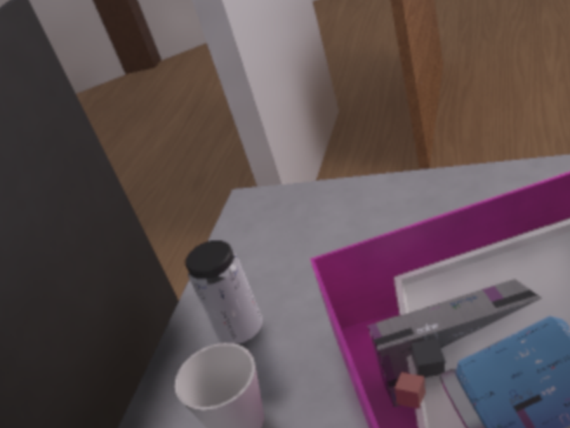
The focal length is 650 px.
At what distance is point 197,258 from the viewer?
0.787 metres

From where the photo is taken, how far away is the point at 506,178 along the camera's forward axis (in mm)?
970

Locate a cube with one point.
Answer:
[410,390]

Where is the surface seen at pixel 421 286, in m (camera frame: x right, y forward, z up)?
(0.148, 0.733, -0.080)

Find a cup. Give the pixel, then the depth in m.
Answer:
(219, 385), 0.747 m

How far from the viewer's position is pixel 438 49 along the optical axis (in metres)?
2.644

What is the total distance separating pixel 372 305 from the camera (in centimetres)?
79.8

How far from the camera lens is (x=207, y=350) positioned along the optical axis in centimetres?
72.7

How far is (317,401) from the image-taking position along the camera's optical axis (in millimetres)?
733

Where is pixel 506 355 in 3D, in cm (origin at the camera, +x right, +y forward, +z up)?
(17.4, 53.1, -11.3)

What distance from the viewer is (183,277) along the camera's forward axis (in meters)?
2.087

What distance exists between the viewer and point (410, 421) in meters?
0.679

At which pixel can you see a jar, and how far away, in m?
(527,387), 0.512 m
